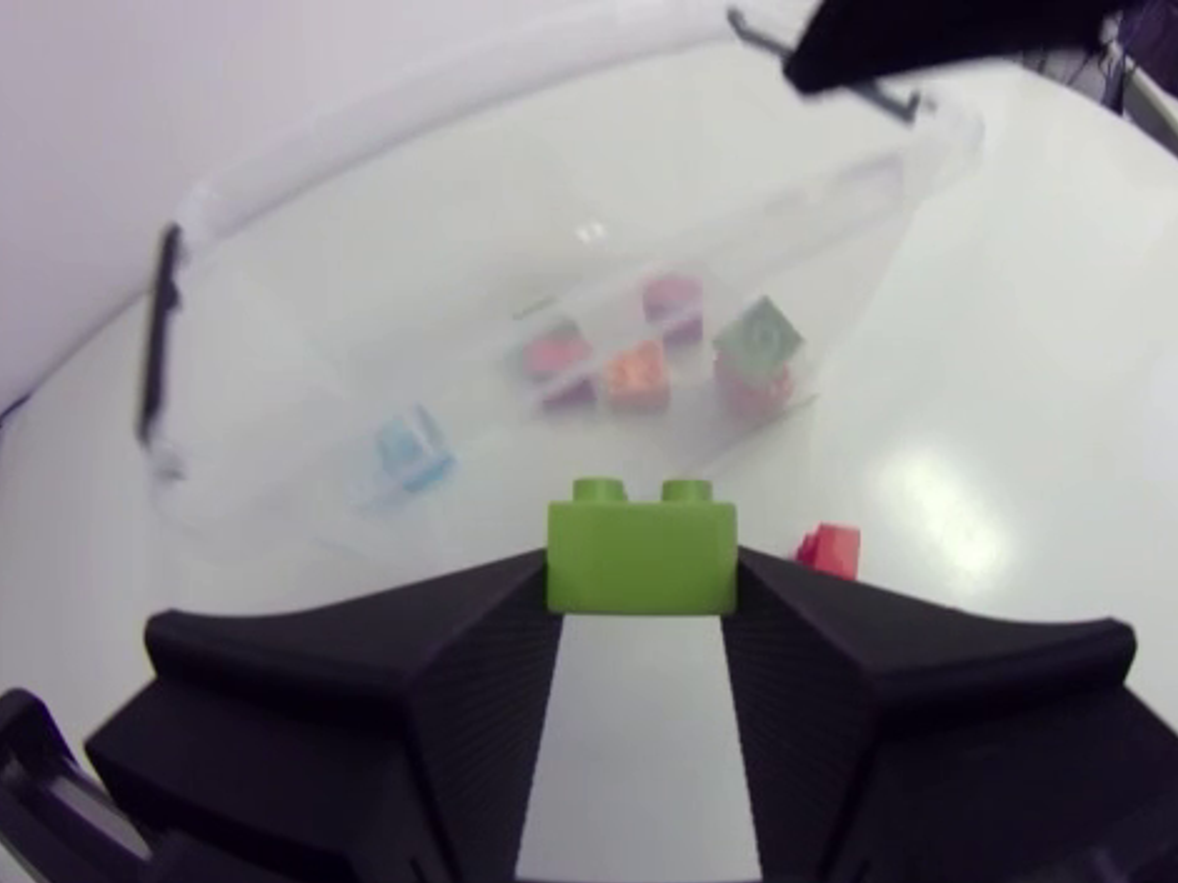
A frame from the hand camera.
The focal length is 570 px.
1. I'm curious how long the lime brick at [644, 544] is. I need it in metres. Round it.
0.03 m.
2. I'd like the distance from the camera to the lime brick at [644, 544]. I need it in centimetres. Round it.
Depth: 10 cm.
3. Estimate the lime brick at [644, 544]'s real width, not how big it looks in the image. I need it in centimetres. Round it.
Looks like 2 cm.
